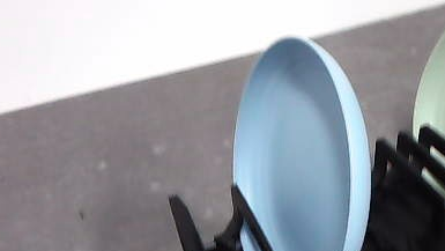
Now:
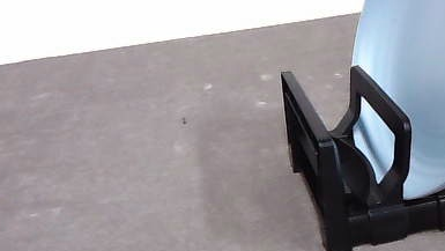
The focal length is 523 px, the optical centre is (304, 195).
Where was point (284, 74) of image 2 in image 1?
[170, 200]
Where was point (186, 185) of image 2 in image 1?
out of view
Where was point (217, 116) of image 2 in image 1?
[114, 206]
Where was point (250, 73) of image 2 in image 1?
[142, 145]
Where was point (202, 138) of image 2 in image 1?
[102, 236]
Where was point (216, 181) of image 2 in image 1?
out of view
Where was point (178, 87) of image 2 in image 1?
[72, 168]
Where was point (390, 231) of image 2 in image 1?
out of view
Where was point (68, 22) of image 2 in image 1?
out of view
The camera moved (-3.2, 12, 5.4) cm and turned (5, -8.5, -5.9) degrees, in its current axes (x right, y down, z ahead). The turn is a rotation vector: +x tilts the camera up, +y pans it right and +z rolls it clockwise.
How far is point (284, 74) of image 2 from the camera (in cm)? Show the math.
Same point in image 1: (170, 200)
Lens distortion: small
Corrected for the turn = (170, 200) rotated by (-5, 8.5, 5.9) degrees = (248, 235)
Disparity in y = 235 - 74 = 161 px
Pixels from centre = 235 - 195 = 40 px
Depth = (focal length × move down - pixels from centre × move ahead) / disparity = (523 × 12 - 40 × 5.4) / 161 = (6276 - 216) / 161 = 6060 / 161 = 37.6 cm
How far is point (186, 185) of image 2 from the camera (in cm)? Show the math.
Same point in image 1: out of view, so can't triangulate
Estimated depth ≈ 40.6 cm
